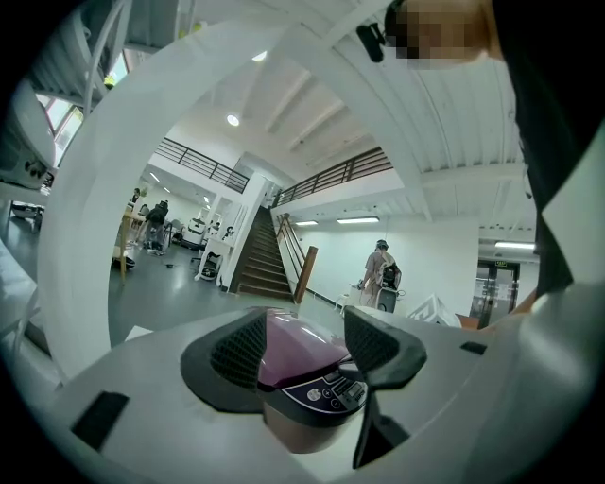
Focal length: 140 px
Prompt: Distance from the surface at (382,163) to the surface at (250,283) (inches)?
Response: around 146.0 inches

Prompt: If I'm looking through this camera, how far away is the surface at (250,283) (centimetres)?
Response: around 263.9 centimetres

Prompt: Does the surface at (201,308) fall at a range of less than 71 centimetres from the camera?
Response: no

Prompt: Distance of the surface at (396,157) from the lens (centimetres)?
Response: around 143.3 centimetres

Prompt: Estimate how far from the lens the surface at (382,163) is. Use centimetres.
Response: around 264.7 centimetres

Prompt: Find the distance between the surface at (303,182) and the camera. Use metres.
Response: around 4.926 metres

